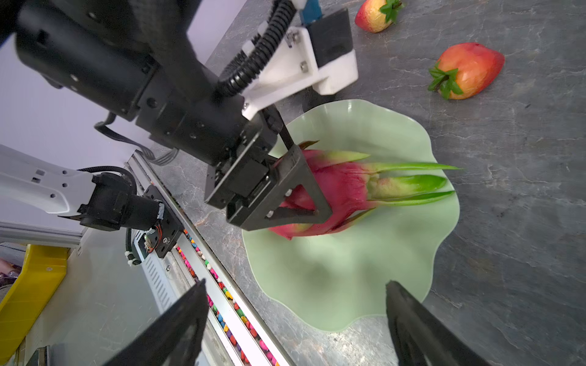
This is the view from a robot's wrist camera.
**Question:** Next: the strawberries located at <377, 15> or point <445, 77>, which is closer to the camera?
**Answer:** point <445, 77>

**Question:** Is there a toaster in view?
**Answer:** no

